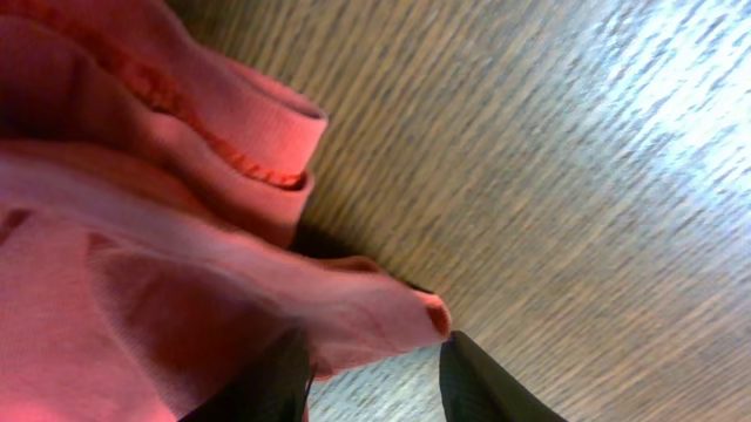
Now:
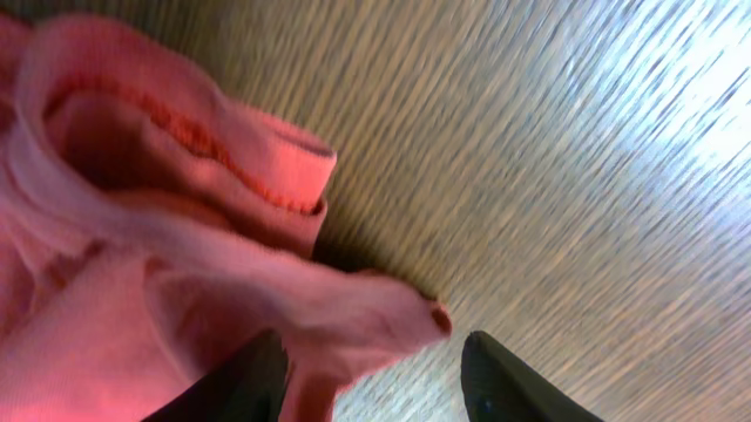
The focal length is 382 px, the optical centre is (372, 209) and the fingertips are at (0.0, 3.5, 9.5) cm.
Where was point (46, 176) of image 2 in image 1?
out of view
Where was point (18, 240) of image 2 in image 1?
out of view
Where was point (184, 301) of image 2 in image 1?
[137, 284]
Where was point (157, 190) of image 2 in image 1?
[104, 150]
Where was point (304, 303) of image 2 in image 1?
[281, 293]
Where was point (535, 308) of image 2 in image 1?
[544, 307]
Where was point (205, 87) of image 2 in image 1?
[165, 25]
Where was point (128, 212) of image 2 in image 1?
[64, 174]
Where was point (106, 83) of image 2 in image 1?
[37, 11]
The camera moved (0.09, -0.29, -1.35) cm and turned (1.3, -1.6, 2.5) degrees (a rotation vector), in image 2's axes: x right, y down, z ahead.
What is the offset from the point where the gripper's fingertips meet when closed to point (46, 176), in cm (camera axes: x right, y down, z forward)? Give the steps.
In image 1: out of view, so can't triangulate
Depth ≈ 8.1 cm
Right of the camera = (x − centre x) × depth / focal length = (46 − 372) × 8.1 / 382 = -6.9 cm
Down from the camera = (y − centre y) × depth / focal length = (176 − 209) × 8.1 / 382 = -0.7 cm
Offset = (right, down, depth) − fingertips = (-6.9, -0.7, 8.1) − (0.0, 3.5, 9.5) = (-6.9, -4.2, -1.4) cm
Between the fingers? no
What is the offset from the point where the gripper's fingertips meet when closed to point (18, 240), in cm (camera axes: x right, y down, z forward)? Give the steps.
In image 1: out of view, so can't triangulate
Depth ≈ 9.0 cm
Right of the camera = (x − centre x) × depth / focal length = (18 − 372) × 9.0 / 382 = -8.3 cm
Down from the camera = (y − centre y) × depth / focal length = (240 − 209) × 9.0 / 382 = 0.7 cm
Offset = (right, down, depth) − fingertips = (-8.3, 0.7, 9.0) − (0.0, 3.5, 9.5) = (-8.3, -2.8, -0.5) cm
Between the fingers? no
